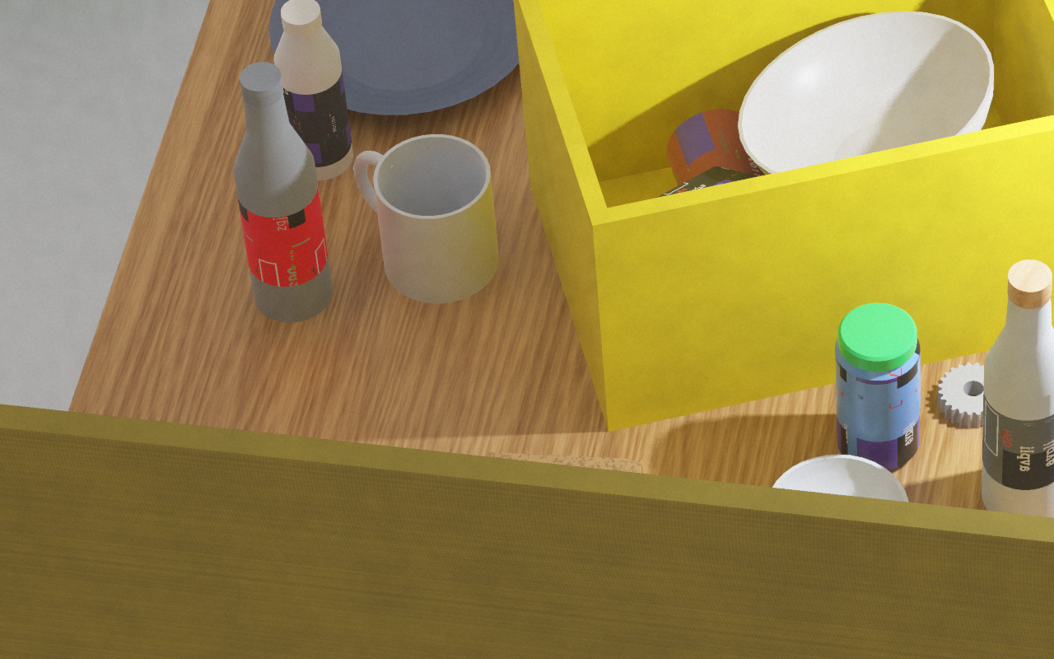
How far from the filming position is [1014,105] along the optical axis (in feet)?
11.08

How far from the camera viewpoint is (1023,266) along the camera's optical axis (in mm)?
3024

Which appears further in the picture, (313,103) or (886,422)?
(313,103)

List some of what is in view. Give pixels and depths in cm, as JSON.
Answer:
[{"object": "jar", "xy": [878, 385], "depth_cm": 313.4}, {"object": "bottle", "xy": [1021, 399], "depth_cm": 306.8}]

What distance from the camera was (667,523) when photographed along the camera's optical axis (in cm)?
286.7

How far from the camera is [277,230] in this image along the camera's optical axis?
10.730 feet

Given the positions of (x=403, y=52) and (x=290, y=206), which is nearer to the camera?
(x=290, y=206)

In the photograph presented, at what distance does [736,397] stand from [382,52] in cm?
46.8

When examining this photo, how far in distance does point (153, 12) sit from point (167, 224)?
1411 mm

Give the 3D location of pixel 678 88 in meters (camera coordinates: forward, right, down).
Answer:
(3.365, 0.115, -0.183)

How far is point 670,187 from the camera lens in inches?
134.29

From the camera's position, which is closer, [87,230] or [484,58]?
[484,58]

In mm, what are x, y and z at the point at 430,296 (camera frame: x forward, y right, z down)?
(3345, -73, -25)

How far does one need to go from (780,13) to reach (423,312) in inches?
13.77

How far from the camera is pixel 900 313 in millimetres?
3145

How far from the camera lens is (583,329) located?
3274 millimetres

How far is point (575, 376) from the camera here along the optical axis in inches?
129.59

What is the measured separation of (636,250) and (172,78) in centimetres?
169.2
